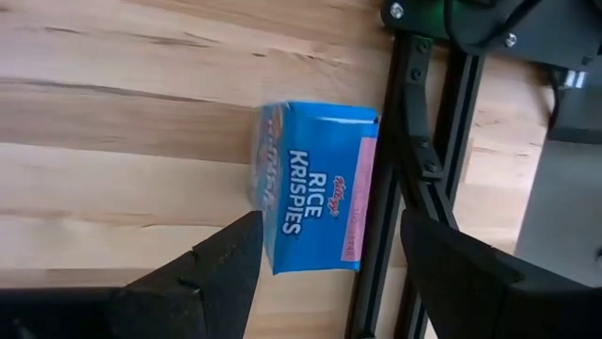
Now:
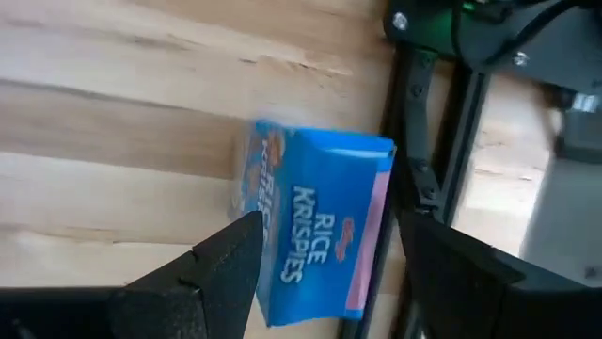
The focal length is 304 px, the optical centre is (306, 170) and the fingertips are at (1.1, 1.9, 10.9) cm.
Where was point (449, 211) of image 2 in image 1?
[451, 184]
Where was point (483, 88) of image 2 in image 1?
[478, 70]
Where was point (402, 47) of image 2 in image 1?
[400, 35]
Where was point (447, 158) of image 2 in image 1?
[447, 136]
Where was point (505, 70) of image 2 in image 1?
[498, 51]
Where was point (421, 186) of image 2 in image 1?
[423, 160]
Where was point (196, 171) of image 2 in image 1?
[215, 157]
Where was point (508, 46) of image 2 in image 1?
[499, 29]
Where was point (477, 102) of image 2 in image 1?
[473, 83]
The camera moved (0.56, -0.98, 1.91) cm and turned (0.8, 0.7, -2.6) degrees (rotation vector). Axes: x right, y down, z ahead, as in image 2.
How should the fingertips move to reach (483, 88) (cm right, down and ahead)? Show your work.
Match in image 1: (478, 70)
Lens distortion: small
Corrected for the turn = (478, 70) rotated by (-0.8, -0.7, 2.6) degrees = (477, 83)
Parallax in x = 477 - 483 = -6 px, too small to triangulate
Depth: about 24.5 cm
Right of the camera = (x - centre x) * depth / focal length = (483 - 306) * 24.5 / 304 = 14.3 cm
Down from the camera = (y - centre y) * depth / focal length = (88 - 170) * 24.5 / 304 = -6.6 cm
Offset = (right, down, depth) - fingertips = (14.3, -6.6, 24.5) - (1.1, 1.9, 10.9) = (13.2, -8.5, 13.6) cm
Between the fingers? no
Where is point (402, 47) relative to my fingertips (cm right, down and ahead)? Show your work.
Match in image 1: (400, 35)
Lens distortion: small
Corrected for the turn = (400, 35) rotated by (-0.8, -0.7, 2.6) degrees = (401, 45)
Parallax in y = 45 - 47 = -2 px, too small to triangulate
Depth: about 22.1 cm
Right of the camera = (x - centre x) * depth / focal length = (402 - 306) * 22.1 / 304 = 7.0 cm
Down from the camera = (y - centre y) * depth / focal length = (47 - 170) * 22.1 / 304 = -8.9 cm
Offset = (right, down, depth) - fingertips = (7.0, -8.9, 22.1) - (1.1, 1.9, 10.9) = (5.9, -10.8, 11.2) cm
Between the fingers? no
